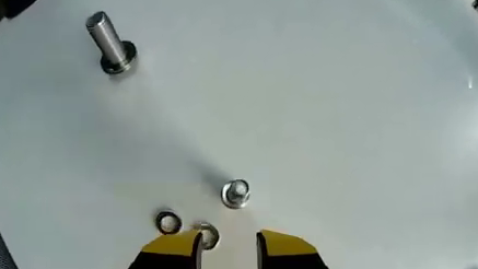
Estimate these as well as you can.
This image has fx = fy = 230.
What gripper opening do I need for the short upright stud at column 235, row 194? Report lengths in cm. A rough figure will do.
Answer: 2 centimeters
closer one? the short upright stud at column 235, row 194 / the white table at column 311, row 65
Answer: the short upright stud
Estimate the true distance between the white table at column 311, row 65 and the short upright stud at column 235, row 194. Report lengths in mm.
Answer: 133 millimeters
